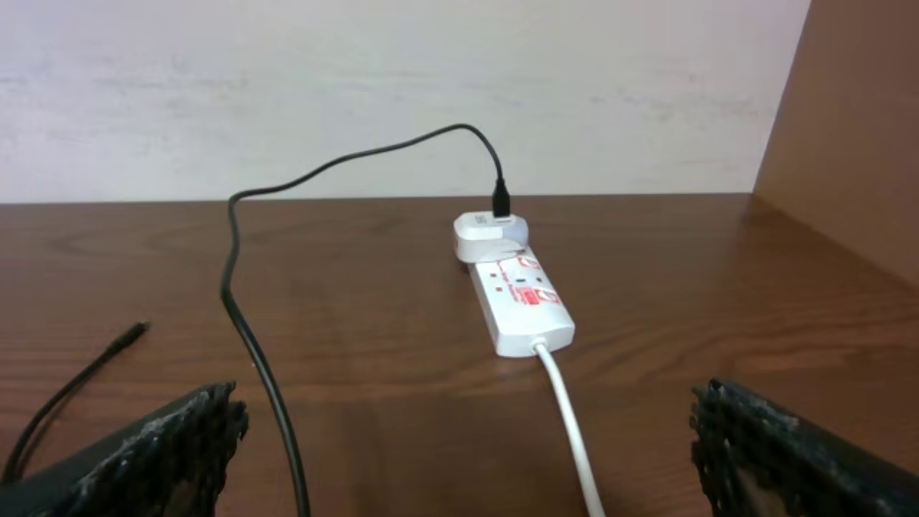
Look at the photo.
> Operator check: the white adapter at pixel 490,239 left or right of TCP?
Right
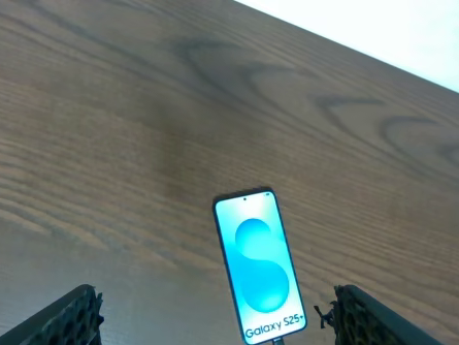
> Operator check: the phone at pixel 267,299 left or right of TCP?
Right
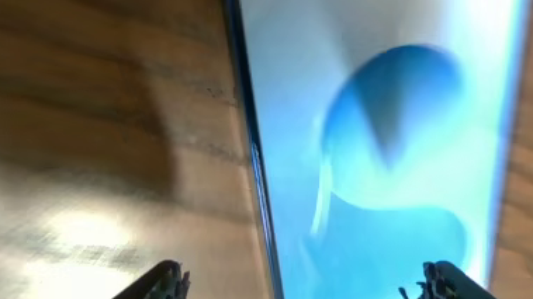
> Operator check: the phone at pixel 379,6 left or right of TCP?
Right
